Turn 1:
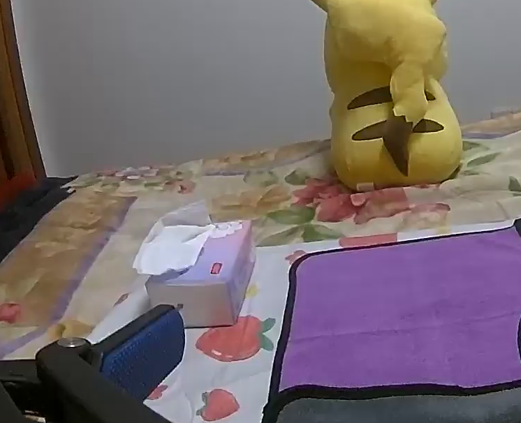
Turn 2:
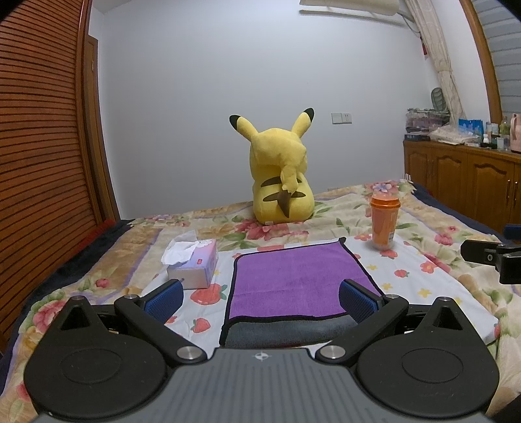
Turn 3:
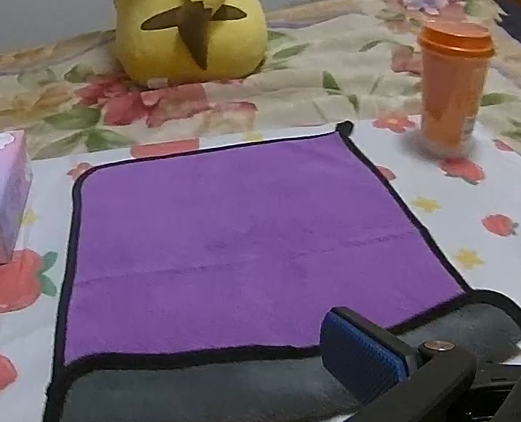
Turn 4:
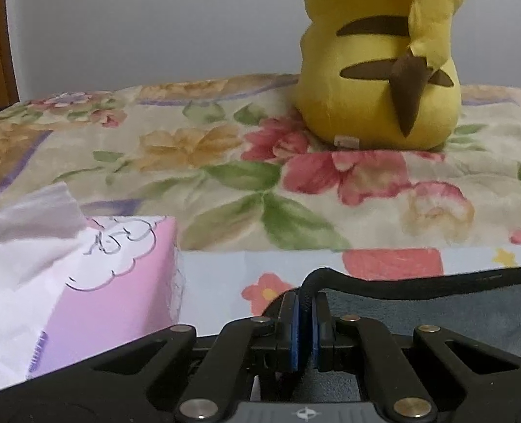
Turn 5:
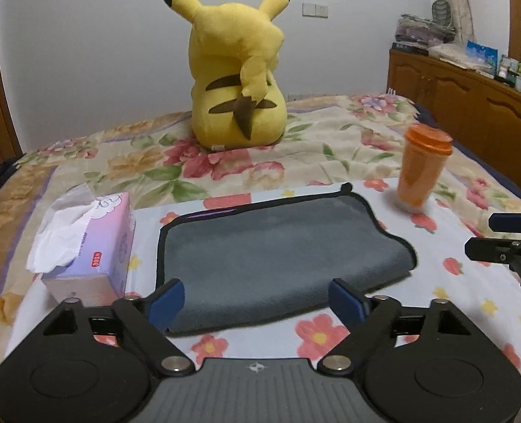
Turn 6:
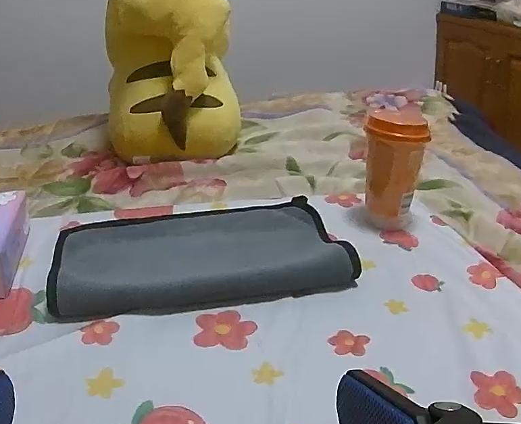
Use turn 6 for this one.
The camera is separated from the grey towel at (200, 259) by four hundred ninety-eight millimetres.
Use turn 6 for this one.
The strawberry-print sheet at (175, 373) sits three hundred sixty-nine millimetres from the camera.
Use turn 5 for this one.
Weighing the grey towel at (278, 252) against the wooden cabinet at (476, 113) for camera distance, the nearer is the grey towel.
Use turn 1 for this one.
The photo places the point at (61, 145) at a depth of two thousand twenty-four millimetres.
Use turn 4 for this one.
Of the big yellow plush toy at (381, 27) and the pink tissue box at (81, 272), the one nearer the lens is the pink tissue box.
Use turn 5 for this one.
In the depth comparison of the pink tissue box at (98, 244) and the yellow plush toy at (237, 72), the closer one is the pink tissue box.
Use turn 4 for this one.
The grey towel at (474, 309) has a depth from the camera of one hundred ninety-two millimetres.
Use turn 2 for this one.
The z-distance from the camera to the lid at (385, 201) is five hundred thirty-nine millimetres.
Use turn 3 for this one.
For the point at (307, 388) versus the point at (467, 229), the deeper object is the point at (467, 229).
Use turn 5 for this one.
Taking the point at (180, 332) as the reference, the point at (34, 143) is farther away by one thousand thirty-two millimetres.
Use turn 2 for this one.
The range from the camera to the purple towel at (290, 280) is five hundred three millimetres.
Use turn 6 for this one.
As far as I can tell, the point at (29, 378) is three hundred forty-six millimetres from the camera.
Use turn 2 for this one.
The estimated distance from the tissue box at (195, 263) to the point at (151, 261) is two hundred sixty-nine millimetres.
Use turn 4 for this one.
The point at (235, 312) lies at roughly two hundred fifteen millimetres from the camera.
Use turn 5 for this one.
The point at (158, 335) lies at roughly seventy-one millimetres from the camera.
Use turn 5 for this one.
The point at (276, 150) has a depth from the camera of six hundred ten millimetres.
